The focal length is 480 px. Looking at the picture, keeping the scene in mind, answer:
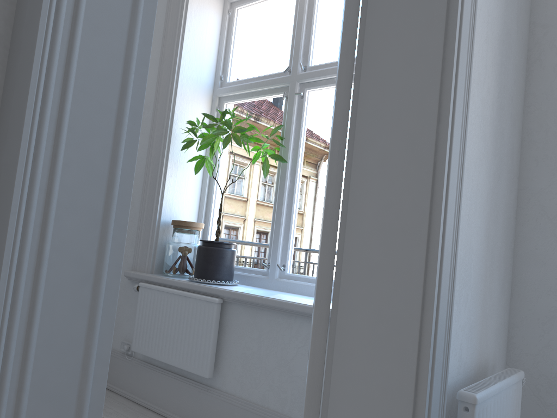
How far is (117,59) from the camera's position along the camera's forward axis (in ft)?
1.37

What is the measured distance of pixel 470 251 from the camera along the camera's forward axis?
1.32 m

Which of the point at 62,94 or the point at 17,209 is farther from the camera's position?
the point at 62,94

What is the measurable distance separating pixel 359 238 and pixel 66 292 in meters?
0.82

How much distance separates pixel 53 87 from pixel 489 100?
51.8 inches

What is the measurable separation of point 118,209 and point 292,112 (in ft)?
8.01

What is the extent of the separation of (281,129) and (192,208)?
30.9 inches

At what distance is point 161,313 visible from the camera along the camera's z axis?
2694 millimetres

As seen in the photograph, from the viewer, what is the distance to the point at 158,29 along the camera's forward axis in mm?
3213

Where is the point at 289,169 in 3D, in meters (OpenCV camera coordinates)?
(0.06, -0.25, 2.77)

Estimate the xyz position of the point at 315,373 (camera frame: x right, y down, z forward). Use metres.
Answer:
(0.09, 0.38, 1.14)

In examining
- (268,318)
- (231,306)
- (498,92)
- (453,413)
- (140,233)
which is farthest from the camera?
(140,233)

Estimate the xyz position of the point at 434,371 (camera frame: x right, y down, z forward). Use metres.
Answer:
(0.33, 0.33, 1.01)

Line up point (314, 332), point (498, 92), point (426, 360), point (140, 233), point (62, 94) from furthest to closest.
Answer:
point (140, 233) → point (498, 92) → point (314, 332) → point (426, 360) → point (62, 94)

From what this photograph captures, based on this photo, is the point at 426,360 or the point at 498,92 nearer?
the point at 426,360

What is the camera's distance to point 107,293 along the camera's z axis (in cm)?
42

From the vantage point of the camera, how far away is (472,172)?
1308mm

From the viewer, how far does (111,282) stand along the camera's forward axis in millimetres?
425

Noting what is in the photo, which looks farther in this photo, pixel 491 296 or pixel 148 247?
pixel 148 247

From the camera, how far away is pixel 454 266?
42.6 inches

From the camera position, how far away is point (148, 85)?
320 centimetres

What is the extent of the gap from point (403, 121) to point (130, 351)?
2.40 meters

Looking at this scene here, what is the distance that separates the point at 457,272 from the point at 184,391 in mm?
1831
